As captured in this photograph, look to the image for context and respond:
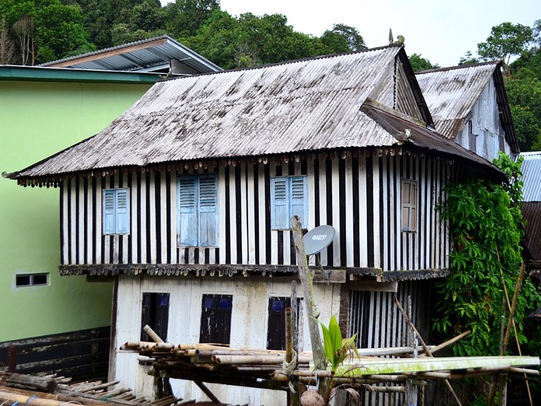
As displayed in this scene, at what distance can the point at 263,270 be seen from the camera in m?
14.2

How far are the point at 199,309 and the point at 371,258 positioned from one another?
4500 millimetres

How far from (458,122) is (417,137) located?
750cm

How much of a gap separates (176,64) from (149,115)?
616cm

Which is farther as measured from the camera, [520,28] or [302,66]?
[520,28]

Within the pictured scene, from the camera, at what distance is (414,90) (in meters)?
17.2

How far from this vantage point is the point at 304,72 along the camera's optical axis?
17.2m

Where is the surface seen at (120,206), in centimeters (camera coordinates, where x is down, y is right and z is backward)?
(8, -353, -1643)

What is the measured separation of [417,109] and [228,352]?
9953mm

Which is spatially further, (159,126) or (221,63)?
(221,63)

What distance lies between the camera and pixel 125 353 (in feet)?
54.8

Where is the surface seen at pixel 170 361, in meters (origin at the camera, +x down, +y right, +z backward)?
(2.44, -1.54, -10.79)

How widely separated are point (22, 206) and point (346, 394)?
34.0 ft

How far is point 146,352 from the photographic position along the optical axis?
10.3m

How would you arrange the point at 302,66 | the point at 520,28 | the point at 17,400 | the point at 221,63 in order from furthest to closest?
the point at 520,28
the point at 221,63
the point at 302,66
the point at 17,400

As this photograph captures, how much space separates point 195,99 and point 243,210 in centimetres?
468

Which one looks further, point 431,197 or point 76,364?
point 76,364

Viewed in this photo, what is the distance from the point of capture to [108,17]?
4828 centimetres

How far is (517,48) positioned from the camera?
181ft

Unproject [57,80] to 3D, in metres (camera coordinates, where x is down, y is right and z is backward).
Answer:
(-3.36, -5.87, -19.21)

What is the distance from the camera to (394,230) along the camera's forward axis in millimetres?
13513

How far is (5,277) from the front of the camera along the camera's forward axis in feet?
59.8

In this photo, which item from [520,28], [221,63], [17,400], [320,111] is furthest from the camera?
[520,28]
